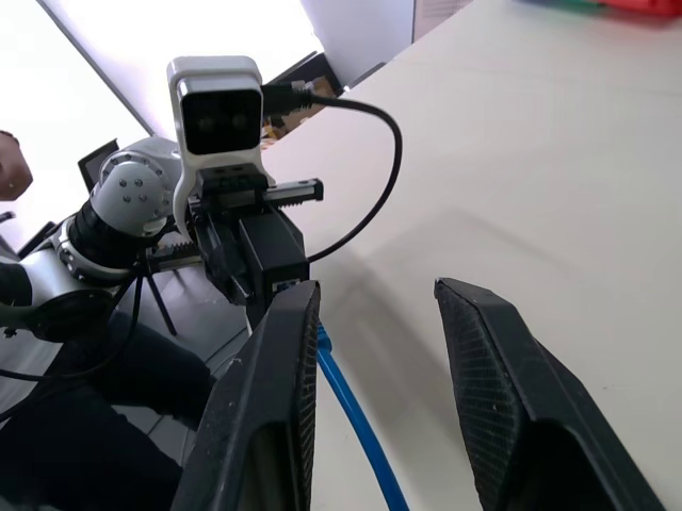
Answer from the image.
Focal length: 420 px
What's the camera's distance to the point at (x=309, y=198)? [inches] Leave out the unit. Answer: 9.8
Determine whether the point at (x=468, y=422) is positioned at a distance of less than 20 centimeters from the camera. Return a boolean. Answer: True
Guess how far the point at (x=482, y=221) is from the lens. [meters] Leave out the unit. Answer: 0.322
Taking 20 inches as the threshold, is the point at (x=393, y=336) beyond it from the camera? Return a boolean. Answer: False
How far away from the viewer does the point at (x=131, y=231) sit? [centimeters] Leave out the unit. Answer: 31.8
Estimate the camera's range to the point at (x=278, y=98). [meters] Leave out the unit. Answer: 0.228
